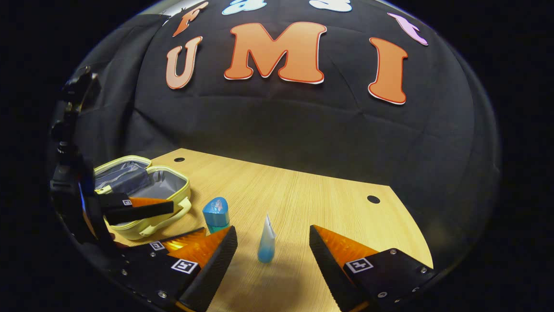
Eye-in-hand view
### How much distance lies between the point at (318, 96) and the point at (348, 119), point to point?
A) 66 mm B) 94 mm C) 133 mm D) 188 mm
C

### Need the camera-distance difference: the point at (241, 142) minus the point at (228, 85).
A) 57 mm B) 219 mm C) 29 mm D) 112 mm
D

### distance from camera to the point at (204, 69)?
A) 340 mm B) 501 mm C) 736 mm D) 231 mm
B

